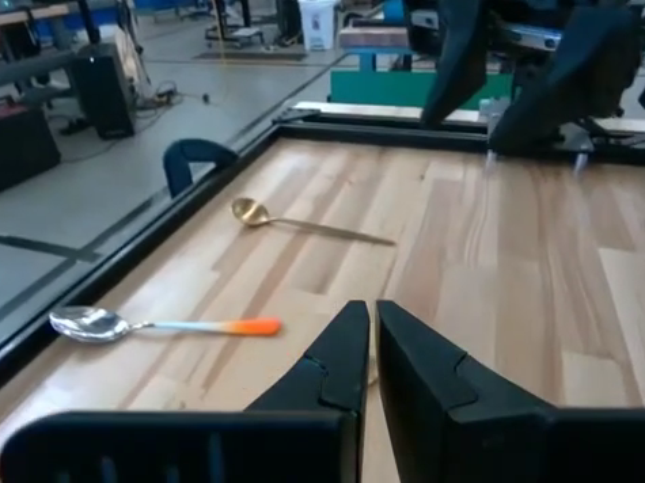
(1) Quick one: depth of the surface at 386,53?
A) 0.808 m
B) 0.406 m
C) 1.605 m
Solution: C)
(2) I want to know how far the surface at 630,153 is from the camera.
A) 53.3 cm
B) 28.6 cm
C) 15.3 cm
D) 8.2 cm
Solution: A)
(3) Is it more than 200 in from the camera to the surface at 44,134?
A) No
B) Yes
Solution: A)
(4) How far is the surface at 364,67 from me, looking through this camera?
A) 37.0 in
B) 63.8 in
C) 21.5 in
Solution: B)
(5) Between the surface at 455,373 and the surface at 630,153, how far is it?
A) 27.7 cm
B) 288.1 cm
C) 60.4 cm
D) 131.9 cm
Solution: C)
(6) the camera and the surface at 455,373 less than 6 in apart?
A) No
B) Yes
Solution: B)
